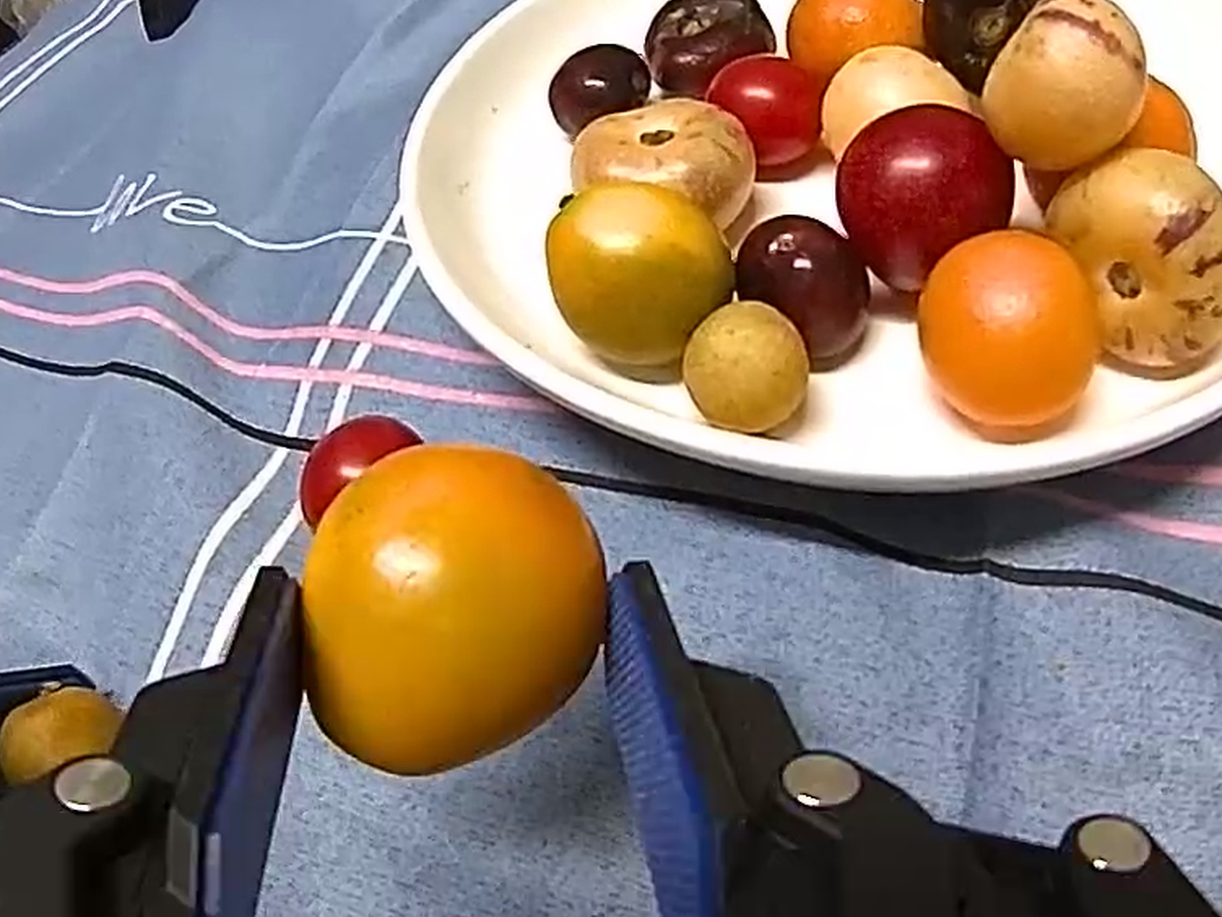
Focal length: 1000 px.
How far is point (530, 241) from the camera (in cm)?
26.4
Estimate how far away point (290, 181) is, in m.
0.339
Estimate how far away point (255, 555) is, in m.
0.221
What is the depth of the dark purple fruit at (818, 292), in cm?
21.2
